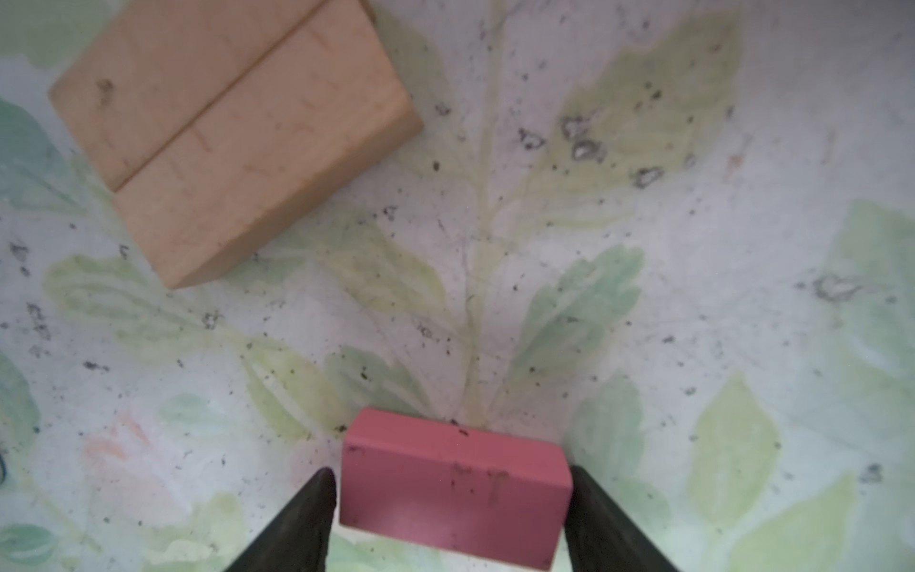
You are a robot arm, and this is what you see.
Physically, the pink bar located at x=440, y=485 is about 6.0 centimeters in length.
